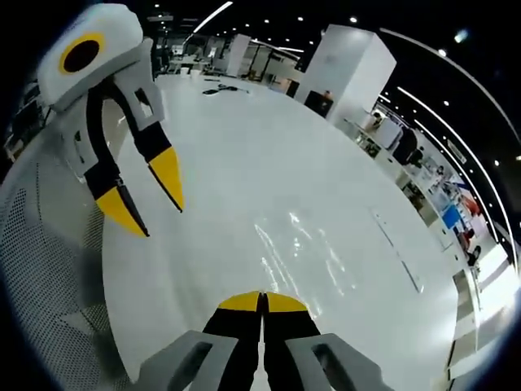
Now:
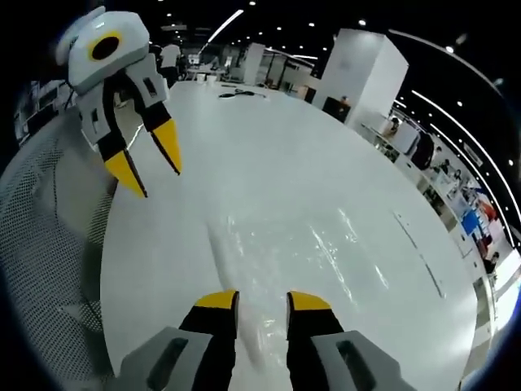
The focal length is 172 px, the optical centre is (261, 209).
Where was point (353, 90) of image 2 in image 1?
[337, 85]
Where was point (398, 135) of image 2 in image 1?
[380, 130]
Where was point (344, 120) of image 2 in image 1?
[326, 114]
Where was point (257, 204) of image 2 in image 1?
[244, 211]
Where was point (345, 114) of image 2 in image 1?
[328, 108]
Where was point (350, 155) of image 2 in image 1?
[331, 155]
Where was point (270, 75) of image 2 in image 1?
[254, 66]
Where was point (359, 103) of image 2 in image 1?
[342, 97]
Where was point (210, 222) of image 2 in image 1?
[202, 231]
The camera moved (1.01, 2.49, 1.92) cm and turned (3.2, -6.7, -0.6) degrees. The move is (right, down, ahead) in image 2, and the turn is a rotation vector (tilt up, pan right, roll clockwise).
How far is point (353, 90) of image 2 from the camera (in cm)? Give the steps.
Same point in image 1: (337, 85)
Lens distortion: too large to triangulate
Estimated depth ≈ 175.4 cm
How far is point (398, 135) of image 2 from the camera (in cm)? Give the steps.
Same point in image 1: (380, 130)
Lens distortion: too large to triangulate
Estimated depth ≈ 152.5 cm
